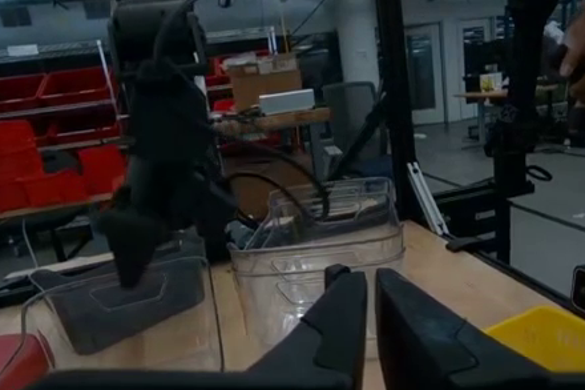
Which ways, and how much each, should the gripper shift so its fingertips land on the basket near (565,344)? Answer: Travel 17.6 cm to the right, 16.1 cm down and 19.7 cm forward.
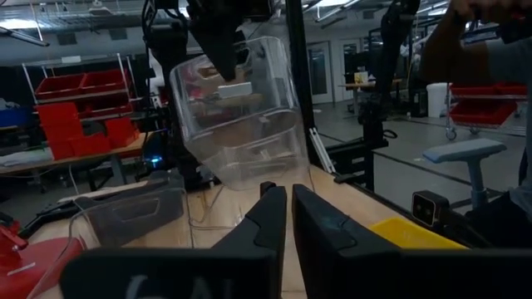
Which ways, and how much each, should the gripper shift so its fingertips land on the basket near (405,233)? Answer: Travel 17.0 cm to the right, 16.7 cm down and 20.0 cm forward.
